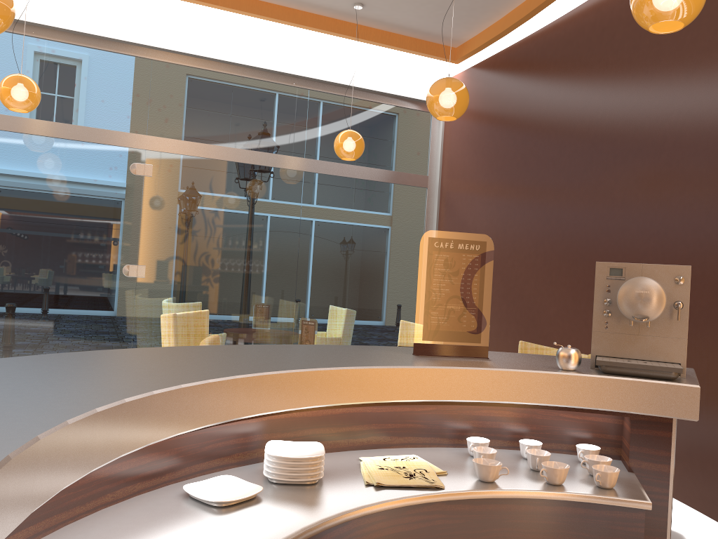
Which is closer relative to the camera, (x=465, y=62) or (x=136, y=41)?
(x=136, y=41)

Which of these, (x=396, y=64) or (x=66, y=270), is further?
(x=396, y=64)

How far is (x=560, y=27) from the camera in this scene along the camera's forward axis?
5.53 meters

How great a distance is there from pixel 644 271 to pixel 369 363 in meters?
0.91

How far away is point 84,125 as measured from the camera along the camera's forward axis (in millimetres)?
5918

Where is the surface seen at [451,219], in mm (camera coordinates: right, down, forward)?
(1057, -570, 7075)

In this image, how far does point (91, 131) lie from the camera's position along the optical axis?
593 cm

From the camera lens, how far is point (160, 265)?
244 inches

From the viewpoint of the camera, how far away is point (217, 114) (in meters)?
6.41

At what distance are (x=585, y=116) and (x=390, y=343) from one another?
10.9 ft

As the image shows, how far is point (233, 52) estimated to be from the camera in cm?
638

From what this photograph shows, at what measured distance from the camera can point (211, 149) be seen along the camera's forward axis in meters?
6.38

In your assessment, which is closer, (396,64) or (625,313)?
(625,313)

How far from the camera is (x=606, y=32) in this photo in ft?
16.2

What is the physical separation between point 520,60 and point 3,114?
4867mm

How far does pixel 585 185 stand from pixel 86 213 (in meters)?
4.53

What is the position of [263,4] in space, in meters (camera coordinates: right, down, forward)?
(-0.93, -2.58, 6.06)

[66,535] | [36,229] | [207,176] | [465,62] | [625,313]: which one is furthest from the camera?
[465,62]

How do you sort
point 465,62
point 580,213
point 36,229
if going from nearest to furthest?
point 580,213 < point 36,229 < point 465,62

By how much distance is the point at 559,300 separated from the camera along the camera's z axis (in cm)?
528

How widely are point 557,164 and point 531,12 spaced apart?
4.67ft

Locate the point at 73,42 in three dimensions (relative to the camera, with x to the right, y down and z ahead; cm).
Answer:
(-269, -214, 587)

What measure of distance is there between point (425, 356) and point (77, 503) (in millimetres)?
1110
